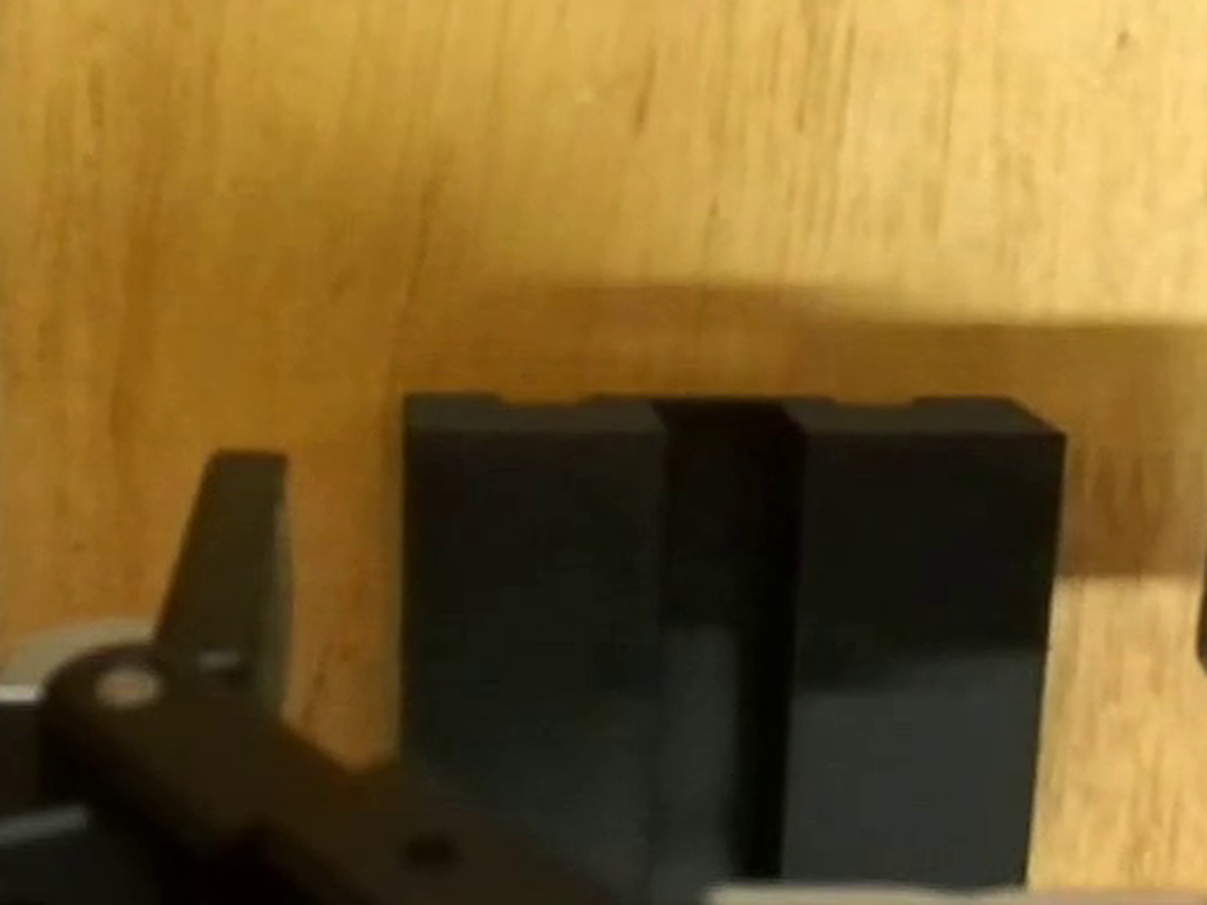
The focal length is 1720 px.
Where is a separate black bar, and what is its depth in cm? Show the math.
Position in the image: (929, 481)
Endpoints: (791, 635), (1046, 648)
Size in the image = √((1046 - 791)² + (648 - 635)²) = 255 px
Physical size ≈ 2.5 cm
Distance from the camera = focal length · physical size / size in the image = 1720 · 2.5 / 255 = 16.9 cm
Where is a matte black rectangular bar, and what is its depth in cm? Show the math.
Position in the image: (533, 481)
Endpoints: (401, 646), (659, 649)
Size in the image = √((659 - 401)² + (649 - 646)²) = 258 px
Physical size ≈ 2.5 cm
Distance from the camera = focal length · physical size / size in the image = 1720 · 2.5 / 258 = 16.7 cm
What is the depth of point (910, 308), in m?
0.177
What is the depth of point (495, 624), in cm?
16.8
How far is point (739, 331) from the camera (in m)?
0.177
